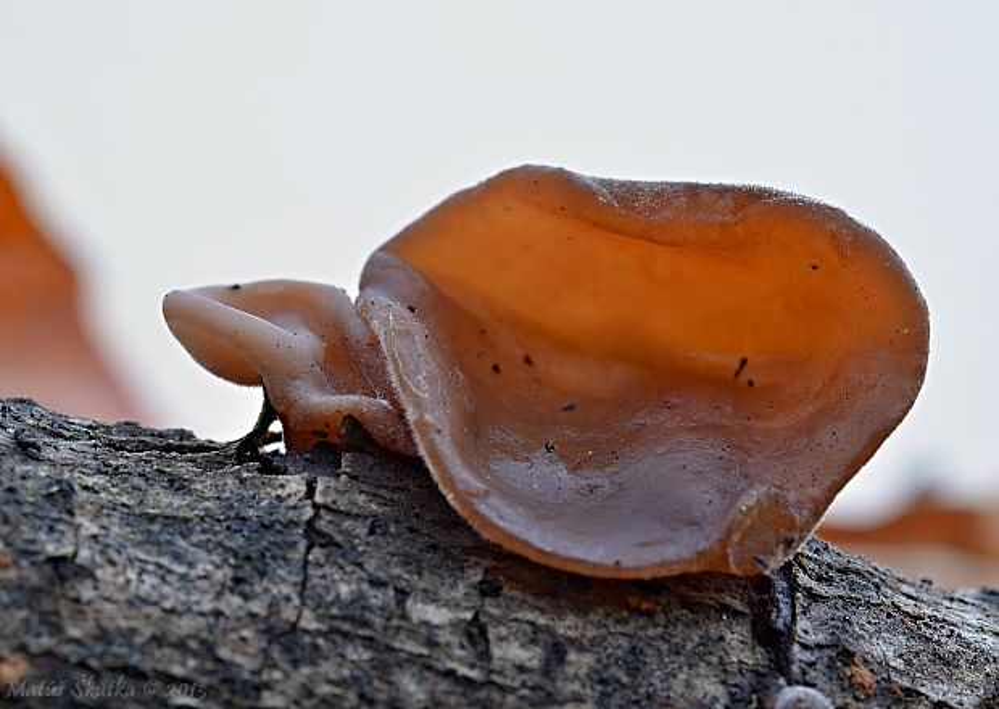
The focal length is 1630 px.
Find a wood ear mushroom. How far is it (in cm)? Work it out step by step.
Position in the image: (603, 366)
Opposite edges: (171, 327), (919, 379)
Apparent size = sqrt((919 - 171)**2 + (379 - 327)**2) = 750 px
Physical size ~ 6.3 cm
Distance = focal length * physical size / apparent size = 1630 * 6.3 / 750 = 13.7 cm
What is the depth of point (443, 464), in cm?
12.5
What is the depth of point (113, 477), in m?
0.125
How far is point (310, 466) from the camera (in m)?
0.132
